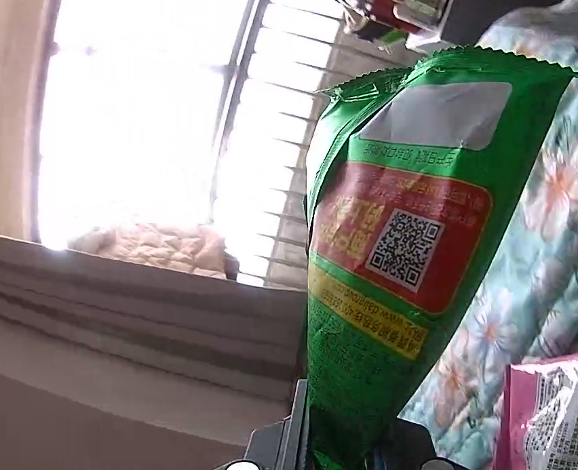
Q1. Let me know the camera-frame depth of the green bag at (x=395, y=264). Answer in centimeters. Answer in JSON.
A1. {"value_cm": 8}

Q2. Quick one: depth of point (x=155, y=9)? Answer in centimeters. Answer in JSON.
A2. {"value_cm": 222}

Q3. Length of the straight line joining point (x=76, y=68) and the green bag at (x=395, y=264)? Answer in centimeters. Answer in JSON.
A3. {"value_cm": 291}

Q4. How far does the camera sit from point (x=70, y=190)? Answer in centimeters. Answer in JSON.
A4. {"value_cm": 264}

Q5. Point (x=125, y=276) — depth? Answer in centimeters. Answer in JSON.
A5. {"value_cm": 149}

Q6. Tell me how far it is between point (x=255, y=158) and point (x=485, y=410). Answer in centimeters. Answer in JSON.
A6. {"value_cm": 229}

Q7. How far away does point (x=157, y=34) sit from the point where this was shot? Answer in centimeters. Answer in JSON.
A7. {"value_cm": 228}

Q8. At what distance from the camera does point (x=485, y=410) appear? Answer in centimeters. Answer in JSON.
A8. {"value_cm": 22}

